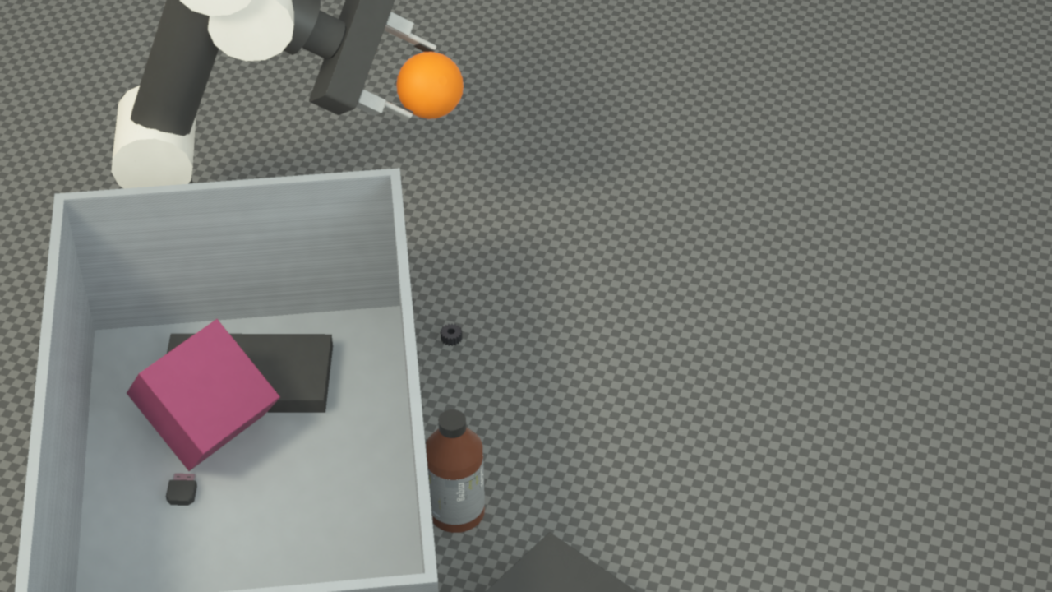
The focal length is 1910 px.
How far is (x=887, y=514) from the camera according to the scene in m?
2.154

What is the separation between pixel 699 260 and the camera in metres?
2.446

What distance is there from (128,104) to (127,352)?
0.302 m

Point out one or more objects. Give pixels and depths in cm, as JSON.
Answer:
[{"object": "plug", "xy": [182, 489], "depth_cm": 216.4}, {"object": "bottle", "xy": [455, 474], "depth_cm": 206.7}]

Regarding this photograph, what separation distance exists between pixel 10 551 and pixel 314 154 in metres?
0.728

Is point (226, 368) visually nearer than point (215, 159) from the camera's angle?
Yes

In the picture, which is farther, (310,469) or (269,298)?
(269,298)

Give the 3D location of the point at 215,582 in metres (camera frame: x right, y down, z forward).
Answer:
(-0.339, 0.313, 2.088)

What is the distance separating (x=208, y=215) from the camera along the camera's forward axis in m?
2.247

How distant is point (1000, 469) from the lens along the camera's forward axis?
220.0 cm

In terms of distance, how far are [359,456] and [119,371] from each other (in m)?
0.328

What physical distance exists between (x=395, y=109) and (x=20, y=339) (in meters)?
0.548

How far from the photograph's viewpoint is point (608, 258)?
2449 millimetres

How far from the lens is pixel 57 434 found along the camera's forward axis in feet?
6.696

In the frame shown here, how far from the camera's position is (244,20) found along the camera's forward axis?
2.167 metres

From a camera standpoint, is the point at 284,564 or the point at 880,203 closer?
the point at 284,564

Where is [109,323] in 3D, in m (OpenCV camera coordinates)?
(-0.513, 0.034, 2.354)

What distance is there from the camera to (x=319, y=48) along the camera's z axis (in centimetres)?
223.3
